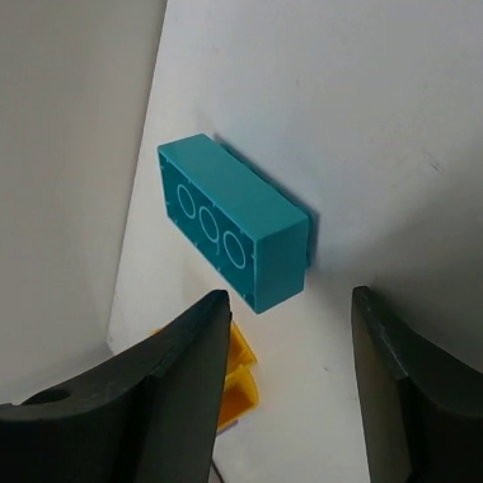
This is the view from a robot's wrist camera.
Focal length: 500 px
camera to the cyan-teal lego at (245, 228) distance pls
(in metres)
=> ~0.146 metres
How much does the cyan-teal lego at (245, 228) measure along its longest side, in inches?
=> ~2.8 inches
